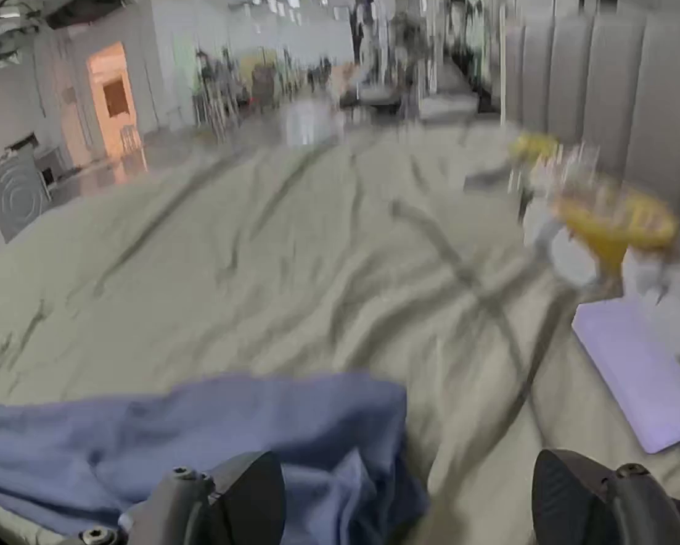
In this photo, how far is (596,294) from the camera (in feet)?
1.051

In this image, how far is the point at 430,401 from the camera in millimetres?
260

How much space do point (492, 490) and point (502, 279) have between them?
24.7 centimetres

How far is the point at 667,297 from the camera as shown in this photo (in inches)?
10.61

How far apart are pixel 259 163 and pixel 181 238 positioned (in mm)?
409

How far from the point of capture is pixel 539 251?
0.391 meters

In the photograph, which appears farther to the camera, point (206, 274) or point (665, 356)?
point (206, 274)

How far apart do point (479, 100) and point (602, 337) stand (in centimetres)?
282.8

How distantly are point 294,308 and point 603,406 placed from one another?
32.4 cm

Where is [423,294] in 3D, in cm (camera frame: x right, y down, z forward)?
(9.0, 2.3, 37.0)

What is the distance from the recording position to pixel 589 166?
21.00 inches

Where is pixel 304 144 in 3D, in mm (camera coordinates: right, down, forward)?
(-120, -396, 1048)

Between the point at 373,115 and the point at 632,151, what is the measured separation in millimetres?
3533

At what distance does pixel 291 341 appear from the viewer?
1.138 feet

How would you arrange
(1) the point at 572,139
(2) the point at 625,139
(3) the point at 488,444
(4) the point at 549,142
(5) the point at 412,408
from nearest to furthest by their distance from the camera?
(3) the point at 488,444, (5) the point at 412,408, (2) the point at 625,139, (1) the point at 572,139, (4) the point at 549,142

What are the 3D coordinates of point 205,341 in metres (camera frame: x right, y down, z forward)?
(-0.150, 0.072, 0.367)

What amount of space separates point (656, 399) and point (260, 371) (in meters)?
0.365

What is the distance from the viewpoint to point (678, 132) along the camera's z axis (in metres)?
0.324

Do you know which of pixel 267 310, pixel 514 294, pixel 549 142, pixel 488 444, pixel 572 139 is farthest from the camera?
pixel 549 142

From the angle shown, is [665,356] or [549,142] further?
[549,142]

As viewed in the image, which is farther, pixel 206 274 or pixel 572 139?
pixel 572 139

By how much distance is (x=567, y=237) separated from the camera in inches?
14.35

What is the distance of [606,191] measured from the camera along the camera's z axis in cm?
41.9
